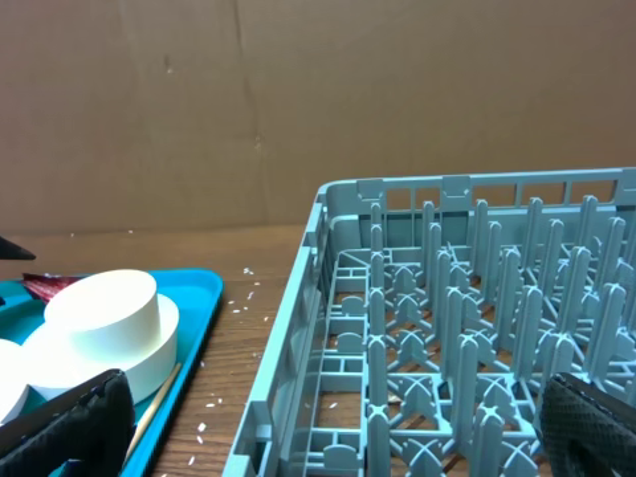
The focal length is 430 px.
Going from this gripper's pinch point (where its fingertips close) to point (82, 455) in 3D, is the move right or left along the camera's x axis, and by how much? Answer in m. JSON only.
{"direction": "left", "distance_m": 0.048}

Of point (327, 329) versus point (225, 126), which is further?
point (225, 126)

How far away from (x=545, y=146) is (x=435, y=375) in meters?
0.408

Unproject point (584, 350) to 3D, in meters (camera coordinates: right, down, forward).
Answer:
(0.219, 0.092, 0.341)

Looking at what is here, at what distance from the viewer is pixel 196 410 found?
335mm

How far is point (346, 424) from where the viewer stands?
30.9cm

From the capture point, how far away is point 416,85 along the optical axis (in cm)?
55.2

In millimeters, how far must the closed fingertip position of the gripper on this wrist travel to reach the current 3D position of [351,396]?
254

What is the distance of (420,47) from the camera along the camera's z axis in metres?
0.531

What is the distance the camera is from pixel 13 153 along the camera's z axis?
64.8 cm

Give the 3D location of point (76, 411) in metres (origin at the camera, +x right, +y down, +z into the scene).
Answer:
(-0.043, 0.031, 0.077)

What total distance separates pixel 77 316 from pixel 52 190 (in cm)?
44.7

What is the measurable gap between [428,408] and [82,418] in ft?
0.869

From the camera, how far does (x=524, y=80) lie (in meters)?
0.538

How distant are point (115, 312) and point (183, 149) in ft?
1.156

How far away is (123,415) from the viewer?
0.309 feet

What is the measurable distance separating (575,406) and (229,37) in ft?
1.862

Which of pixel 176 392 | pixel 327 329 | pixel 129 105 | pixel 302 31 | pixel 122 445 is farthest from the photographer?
pixel 129 105

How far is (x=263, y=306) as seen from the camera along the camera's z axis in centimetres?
45.5

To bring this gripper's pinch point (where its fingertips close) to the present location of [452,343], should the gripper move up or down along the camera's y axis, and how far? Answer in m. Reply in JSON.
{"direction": "down", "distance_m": 0.040}

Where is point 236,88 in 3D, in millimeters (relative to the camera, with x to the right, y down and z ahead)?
(-107, -199, 572)

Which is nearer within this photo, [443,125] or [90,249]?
[443,125]

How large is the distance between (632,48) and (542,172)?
24.3 centimetres

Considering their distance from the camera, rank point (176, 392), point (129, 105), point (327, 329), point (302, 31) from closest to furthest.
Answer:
point (176, 392) < point (327, 329) < point (302, 31) < point (129, 105)

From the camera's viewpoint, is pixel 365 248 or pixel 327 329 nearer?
pixel 327 329

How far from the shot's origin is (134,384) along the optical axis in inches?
13.11

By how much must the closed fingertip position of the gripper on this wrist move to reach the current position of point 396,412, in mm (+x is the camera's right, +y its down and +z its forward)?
(53, 91, 212)
